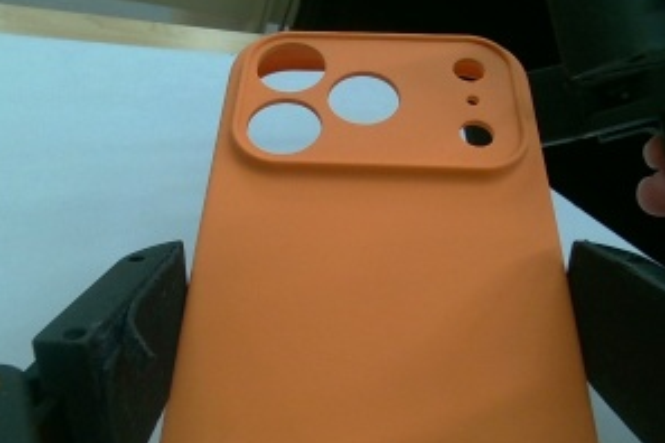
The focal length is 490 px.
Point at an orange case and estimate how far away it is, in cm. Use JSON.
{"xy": [379, 408], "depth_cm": 8.7}
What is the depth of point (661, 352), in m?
0.076
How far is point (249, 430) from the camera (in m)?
0.085
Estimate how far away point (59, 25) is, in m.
0.367
